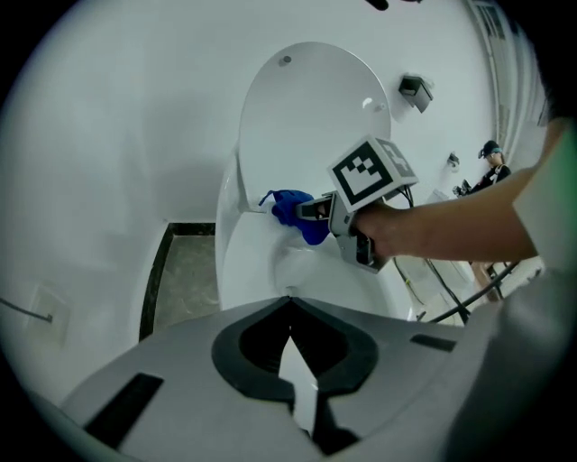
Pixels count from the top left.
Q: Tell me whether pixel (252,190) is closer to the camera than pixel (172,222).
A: yep
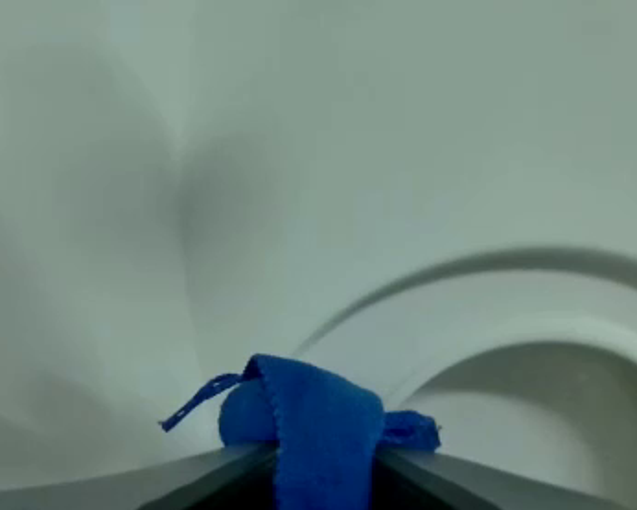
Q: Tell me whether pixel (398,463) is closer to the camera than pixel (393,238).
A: yep
